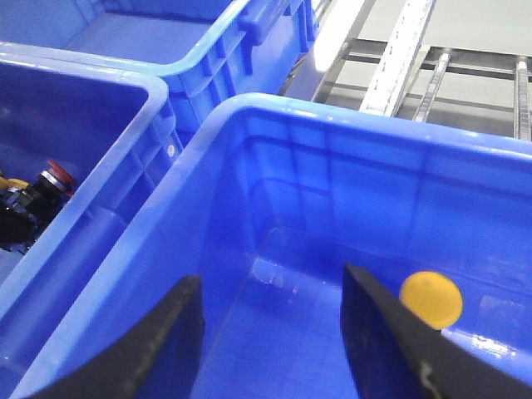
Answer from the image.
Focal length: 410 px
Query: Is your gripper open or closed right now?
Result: My gripper is open, with its two dark fingers apart.
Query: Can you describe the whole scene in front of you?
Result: I'm looking down into a blue bin that holds a round yellow-orange object, with my dark gripper fingers blurred in the foreground. Another blue bin on the left has some black, red and yellow items in it. Behind the bins there are more blue plastic and some grey metal bars.
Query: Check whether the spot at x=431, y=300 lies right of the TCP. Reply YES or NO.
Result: YES
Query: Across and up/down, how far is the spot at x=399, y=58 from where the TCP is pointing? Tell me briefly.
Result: I'd say 0.161 m to the right and 0.047 m up.
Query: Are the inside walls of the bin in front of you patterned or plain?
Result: Plain and smooth
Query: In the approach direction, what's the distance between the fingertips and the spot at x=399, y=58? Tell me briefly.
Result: Close to 0.414 m.
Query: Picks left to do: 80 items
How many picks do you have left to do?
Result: 80 items
